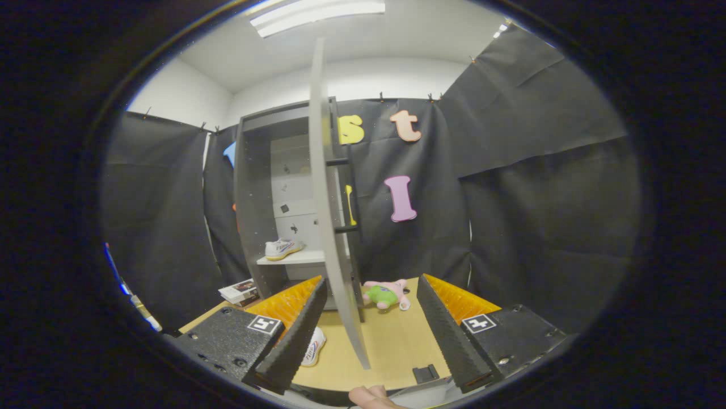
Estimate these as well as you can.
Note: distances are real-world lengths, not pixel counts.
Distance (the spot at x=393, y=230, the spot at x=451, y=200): 36 centimetres
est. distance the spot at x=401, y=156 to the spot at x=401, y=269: 67 centimetres
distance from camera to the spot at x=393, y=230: 89 centimetres
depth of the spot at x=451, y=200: 90 centimetres
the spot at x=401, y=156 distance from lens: 92 centimetres
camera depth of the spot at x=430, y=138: 91 centimetres
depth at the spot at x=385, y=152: 91 centimetres
